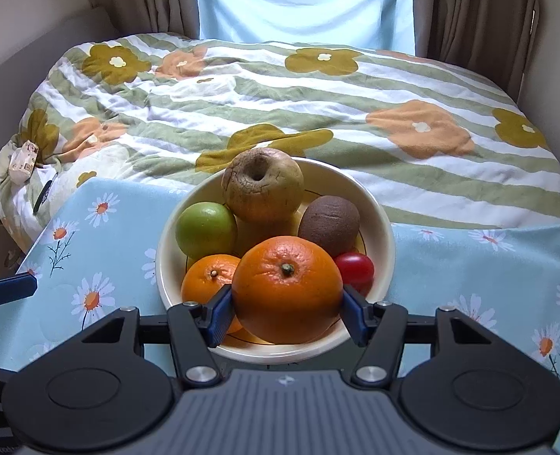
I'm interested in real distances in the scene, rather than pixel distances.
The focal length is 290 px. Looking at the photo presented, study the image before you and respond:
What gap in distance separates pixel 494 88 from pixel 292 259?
1246 mm

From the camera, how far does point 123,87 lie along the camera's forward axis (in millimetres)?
903

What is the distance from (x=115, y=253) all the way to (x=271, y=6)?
142.7 cm

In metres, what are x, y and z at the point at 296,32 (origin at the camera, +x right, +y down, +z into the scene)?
(0.080, -0.981, 1.217)

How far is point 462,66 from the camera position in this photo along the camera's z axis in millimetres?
978

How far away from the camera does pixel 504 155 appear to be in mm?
558

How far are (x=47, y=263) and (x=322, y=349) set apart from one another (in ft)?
1.121

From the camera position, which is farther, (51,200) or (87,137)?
(87,137)

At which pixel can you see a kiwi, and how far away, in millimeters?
(329, 224), 232 millimeters

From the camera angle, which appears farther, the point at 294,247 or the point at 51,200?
the point at 51,200

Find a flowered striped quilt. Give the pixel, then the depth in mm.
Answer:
(320, 99), 753 mm

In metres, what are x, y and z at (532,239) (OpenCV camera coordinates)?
(0.303, 0.017, 0.249)

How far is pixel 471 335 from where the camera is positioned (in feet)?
0.231

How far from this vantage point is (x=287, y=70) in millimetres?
872

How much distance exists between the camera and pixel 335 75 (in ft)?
2.696

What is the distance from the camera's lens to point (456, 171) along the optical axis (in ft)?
1.792

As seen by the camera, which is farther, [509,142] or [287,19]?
[287,19]

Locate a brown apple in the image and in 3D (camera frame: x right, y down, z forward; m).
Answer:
(262,184), at (-0.014, -0.035, 0.233)

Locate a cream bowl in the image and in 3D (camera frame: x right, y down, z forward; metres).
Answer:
(378, 224), at (0.084, -0.003, 0.237)

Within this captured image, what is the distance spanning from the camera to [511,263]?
22.8cm

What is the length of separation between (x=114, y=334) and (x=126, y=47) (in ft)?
4.693

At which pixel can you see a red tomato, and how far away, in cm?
(355, 268), 21.3 cm

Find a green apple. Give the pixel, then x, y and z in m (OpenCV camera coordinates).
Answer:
(206, 229), at (-0.059, 0.002, 0.227)
